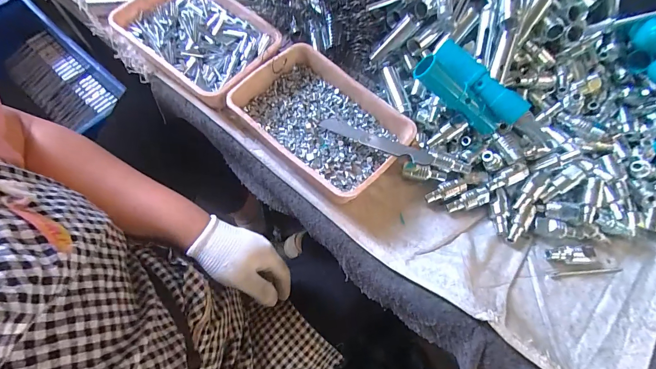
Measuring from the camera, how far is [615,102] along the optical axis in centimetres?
45.9

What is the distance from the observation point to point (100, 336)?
0.207 metres

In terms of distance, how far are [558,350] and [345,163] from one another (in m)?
0.306

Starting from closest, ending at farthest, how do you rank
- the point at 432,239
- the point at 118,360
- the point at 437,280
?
the point at 118,360 < the point at 437,280 < the point at 432,239

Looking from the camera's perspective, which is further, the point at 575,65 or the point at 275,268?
the point at 575,65

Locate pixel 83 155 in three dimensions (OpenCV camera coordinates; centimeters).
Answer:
(-25.8, -3.1, 34.6)

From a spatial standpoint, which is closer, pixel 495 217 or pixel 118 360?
pixel 118 360

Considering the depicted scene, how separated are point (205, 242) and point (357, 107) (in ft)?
0.832

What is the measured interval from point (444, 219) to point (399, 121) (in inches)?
5.14

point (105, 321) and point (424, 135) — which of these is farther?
point (424, 135)

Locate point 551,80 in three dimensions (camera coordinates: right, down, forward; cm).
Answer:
(28.7, -13.4, 44.3)

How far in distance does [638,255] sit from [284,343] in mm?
446

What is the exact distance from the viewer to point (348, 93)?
1.464 ft

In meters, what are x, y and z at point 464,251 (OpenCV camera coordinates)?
(0.152, 0.076, 0.377)

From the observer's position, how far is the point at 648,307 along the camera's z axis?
382 millimetres

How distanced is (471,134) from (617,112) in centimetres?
21.0

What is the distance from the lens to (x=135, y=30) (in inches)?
18.04

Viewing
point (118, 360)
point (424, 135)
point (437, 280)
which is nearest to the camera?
point (118, 360)

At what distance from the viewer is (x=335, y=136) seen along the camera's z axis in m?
0.425

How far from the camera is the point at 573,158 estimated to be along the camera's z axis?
1.327 feet

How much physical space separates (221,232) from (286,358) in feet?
0.619

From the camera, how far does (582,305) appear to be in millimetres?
378

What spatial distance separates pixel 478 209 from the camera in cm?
41.3
